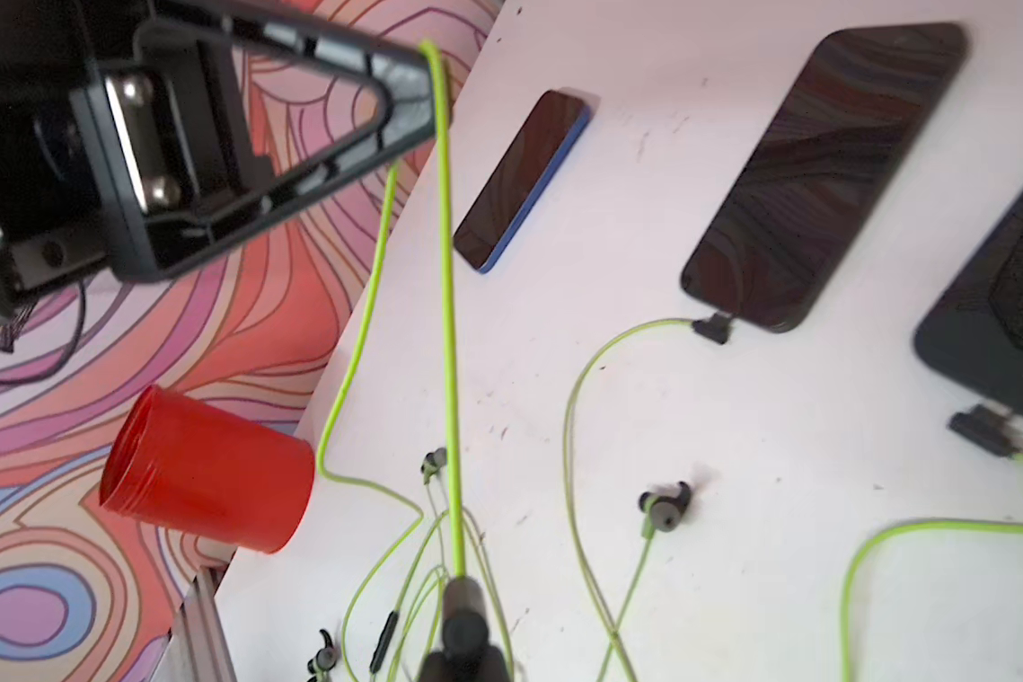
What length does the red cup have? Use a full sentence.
Judging from the image, the red cup is about 181 millimetres long.
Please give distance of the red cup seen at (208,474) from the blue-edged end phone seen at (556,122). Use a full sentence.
The blue-edged end phone seen at (556,122) lies at a distance from the red cup seen at (208,474) of about 397 millimetres.
